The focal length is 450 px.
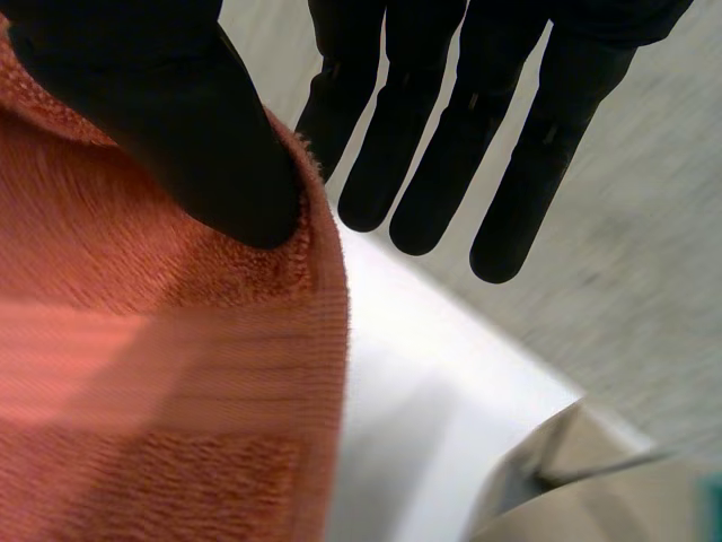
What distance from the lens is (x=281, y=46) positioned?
576mm

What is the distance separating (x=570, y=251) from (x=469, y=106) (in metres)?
0.39

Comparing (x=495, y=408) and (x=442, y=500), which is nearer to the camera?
(x=442, y=500)

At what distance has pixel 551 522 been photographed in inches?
6.43

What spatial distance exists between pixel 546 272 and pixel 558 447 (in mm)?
272

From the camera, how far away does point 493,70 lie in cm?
11.6

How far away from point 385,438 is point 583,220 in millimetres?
328

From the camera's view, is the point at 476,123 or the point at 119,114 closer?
the point at 119,114

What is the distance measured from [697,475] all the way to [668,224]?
0.29 m

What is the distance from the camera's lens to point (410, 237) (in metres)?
0.13

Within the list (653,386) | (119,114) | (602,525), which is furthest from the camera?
(653,386)

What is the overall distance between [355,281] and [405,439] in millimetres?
179

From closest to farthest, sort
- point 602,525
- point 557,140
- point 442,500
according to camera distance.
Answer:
point 557,140, point 602,525, point 442,500

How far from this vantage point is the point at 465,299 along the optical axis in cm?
51.8

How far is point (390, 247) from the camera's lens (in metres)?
0.54

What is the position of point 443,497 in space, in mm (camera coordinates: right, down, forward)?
(46, 123, 236)

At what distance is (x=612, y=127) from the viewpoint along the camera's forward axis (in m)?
0.43

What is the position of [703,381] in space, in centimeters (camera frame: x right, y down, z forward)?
(34.0, 11.2, 43.2)

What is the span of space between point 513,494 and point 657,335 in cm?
30.9

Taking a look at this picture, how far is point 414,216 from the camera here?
13.1 cm

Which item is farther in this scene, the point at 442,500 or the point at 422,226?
the point at 442,500

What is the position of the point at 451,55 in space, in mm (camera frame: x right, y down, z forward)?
(104, -232, 486)

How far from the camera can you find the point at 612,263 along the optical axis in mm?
448
